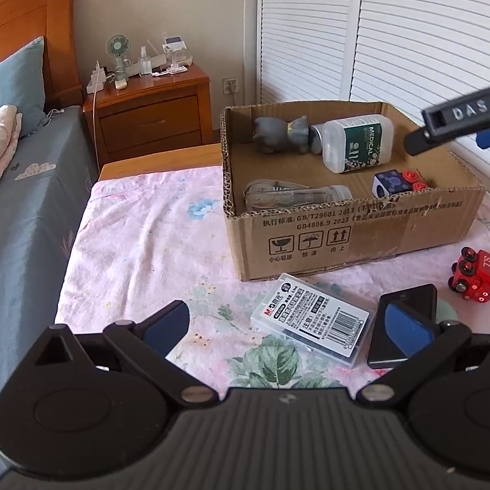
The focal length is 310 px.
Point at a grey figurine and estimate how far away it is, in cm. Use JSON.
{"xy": [275, 135], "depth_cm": 38.5}
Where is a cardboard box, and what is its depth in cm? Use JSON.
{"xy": [305, 239], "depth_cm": 24.6}
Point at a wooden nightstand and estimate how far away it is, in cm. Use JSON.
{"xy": [163, 113], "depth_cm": 99.2}
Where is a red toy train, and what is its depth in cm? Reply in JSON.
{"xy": [477, 271], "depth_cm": 24.8}
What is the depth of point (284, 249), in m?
0.25
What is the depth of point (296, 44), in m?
1.01
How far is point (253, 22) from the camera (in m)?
1.23
